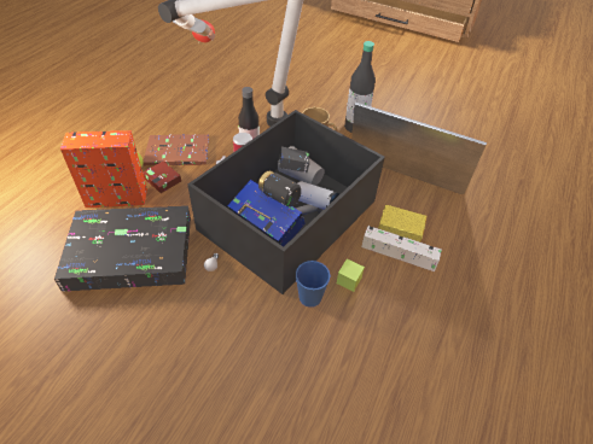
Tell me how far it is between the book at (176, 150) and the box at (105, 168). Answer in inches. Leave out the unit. 11.1
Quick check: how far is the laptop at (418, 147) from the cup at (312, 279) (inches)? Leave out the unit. 19.0
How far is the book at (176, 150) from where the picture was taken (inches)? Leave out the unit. 55.6
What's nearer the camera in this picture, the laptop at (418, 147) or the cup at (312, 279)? cup
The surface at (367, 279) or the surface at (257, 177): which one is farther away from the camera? surface at (257, 177)
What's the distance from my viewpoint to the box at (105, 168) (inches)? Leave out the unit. 46.0
